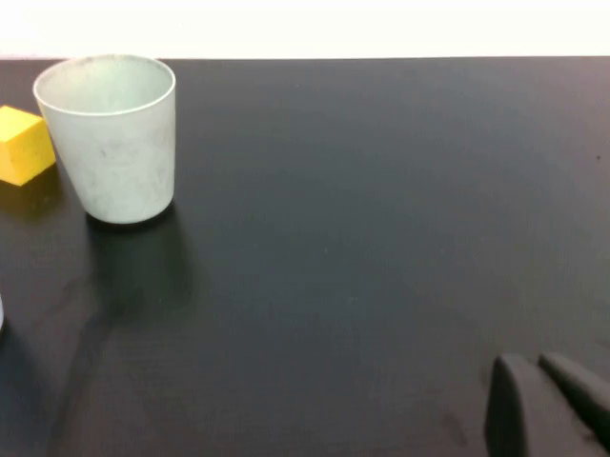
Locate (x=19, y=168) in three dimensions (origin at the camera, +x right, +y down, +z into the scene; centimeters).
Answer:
(-18.9, -4.5, 39.5)

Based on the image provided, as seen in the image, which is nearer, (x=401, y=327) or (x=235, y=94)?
(x=401, y=327)

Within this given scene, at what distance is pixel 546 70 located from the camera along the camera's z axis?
57.5 centimetres

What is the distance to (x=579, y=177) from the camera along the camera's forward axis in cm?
43.3

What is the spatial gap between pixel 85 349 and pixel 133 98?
0.175 meters

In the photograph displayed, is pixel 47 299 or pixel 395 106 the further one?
pixel 395 106

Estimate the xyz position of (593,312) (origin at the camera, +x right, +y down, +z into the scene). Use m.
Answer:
(0.167, 0.044, 0.329)

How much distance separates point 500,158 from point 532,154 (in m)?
0.027

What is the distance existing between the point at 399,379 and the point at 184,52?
17.29 inches

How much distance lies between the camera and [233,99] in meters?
0.505

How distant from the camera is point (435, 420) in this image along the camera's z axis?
271 mm

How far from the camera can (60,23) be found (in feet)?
1.868

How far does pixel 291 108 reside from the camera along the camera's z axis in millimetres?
498

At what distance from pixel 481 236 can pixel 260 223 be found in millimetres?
144

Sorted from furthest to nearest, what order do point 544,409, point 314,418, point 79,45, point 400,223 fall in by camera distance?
point 79,45
point 400,223
point 314,418
point 544,409

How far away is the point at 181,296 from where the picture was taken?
32.2 centimetres

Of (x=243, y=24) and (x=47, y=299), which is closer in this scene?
(x=47, y=299)

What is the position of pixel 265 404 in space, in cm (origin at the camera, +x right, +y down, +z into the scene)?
(-1.5, 8.0, 27.2)

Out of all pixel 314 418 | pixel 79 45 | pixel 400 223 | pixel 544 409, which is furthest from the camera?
pixel 79 45

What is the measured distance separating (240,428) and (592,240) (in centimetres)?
26.0

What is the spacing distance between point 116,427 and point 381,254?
18.1 centimetres

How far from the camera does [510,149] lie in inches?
18.18

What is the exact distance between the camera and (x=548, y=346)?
1.017 ft
